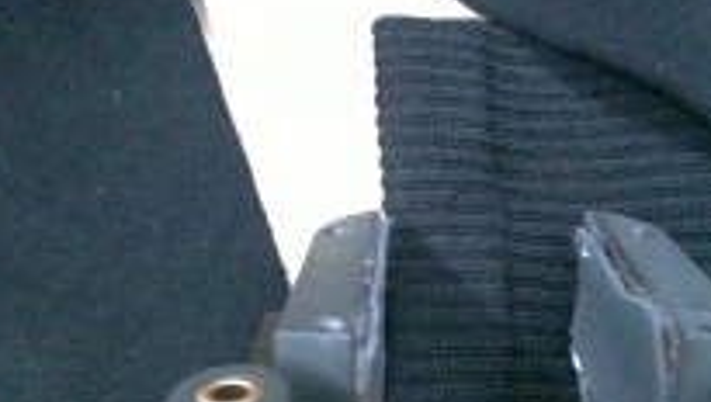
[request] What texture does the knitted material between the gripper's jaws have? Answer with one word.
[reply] Ribbed
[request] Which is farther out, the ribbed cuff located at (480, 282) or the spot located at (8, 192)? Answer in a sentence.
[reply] As for the ribbed cuff located at (480, 282) and the spot located at (8, 192), the farther away is the spot located at (8, 192).
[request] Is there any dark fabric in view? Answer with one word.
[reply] Yes
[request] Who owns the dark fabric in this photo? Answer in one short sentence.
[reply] The photo can't show who owns the fabric.
